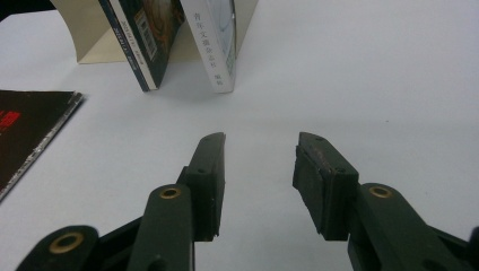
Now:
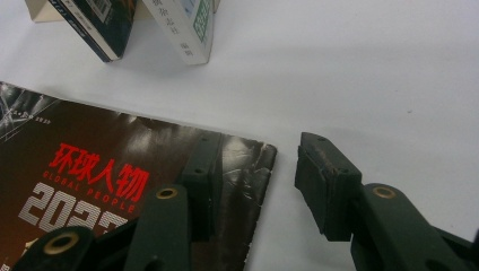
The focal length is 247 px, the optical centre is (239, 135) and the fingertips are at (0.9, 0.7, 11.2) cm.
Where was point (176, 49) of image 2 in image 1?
[211, 79]
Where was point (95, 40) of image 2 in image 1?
[143, 73]
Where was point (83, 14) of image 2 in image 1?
[140, 52]
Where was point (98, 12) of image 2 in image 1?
[149, 53]
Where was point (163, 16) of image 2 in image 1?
[207, 53]
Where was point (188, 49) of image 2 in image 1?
[219, 79]
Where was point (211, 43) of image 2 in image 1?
[235, 77]
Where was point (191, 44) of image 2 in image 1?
[223, 75]
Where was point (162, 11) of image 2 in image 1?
[207, 50]
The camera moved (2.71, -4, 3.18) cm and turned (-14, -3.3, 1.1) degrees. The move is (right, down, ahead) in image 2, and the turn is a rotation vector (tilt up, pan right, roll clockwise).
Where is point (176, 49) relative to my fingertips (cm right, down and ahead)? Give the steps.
Match in image 1: (211, 79)
Lens distortion: small
Corrected for the turn = (211, 79) rotated by (14, 3.3, -1.1) degrees = (222, 11)
Disparity in x = 222 - 176 = 46 px
Pixels from centre = 222 - 239 = -17 px
Depth = (focal length · move right - pixels from centre · move ahead) / disparity = (247 · 2.71 - (-17) · 3.18) / 46 = (669.37 - (-54.06)) / 46 = 723.43 / 46 = 15.7 cm
Right of the camera = (x - centre x) · depth / focal length = (176 - 239) · 15.7 / 247 = -4.0 cm
Down from the camera = (y - centre y) · depth / focal length = (49 - 135) · 15.7 / 247 = -5.5 cm
Offset = (right, down, depth) - fingertips = (-4.0, -5.5, 15.7) - (0.9, 0.7, 11.2) = (-4.9, -6.2, 4.5) cm
If I closed now, would that point be between the fingertips? no
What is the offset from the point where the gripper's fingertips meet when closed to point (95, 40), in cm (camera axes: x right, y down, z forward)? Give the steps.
Match in image 1: (143, 73)
Lens distortion: small
Corrected for the turn = (143, 73) rotated by (14, 3.3, -1.1) degrees = (149, 7)
Disparity in x = 149 - 95 = 54 px
Pixels from centre = 149 - 239 = -90 px
Depth = (focal length · move right - pixels from centre · move ahead) / disparity = (247 · 2.71 - (-90) · 3.18) / 54 = (669.37 - (-286.2)) / 54 = 955.57 / 54 = 17.7 cm
Right of the camera ≈ -10.4 cm
Down from the camera ≈ -7.0 cm
Offset = (right, down, depth) - fingertips = (-10.4, -7.0, 17.7) - (0.9, 0.7, 11.2) = (-11.3, -7.7, 6.5) cm
If I closed now, would that point be between the fingertips? no
